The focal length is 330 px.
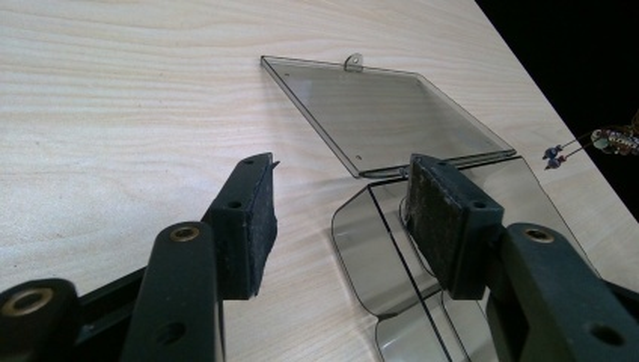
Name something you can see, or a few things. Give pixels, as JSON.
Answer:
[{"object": "beaded string", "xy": [596, 142]}]

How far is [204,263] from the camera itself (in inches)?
2.47

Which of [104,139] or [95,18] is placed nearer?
[104,139]

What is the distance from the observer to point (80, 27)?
0.17 m

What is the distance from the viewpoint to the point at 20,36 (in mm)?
157

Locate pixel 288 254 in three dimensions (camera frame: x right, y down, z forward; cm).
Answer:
(-1.6, 3.9, 17.3)

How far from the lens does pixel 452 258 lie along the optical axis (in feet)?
0.27

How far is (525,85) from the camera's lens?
20.25 inches

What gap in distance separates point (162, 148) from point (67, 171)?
0.04 meters

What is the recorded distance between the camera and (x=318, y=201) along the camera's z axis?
0.657ft

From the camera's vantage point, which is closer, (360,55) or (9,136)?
(9,136)

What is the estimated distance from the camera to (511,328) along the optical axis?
6.8 centimetres

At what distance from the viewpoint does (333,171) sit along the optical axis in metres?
0.22

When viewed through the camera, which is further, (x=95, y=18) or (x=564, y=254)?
(x=95, y=18)

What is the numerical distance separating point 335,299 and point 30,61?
18.9 cm

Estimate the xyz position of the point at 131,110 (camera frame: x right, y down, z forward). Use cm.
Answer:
(-9.7, -3.6, 16.7)

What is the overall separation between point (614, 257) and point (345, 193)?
371 millimetres

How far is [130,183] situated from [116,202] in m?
0.01
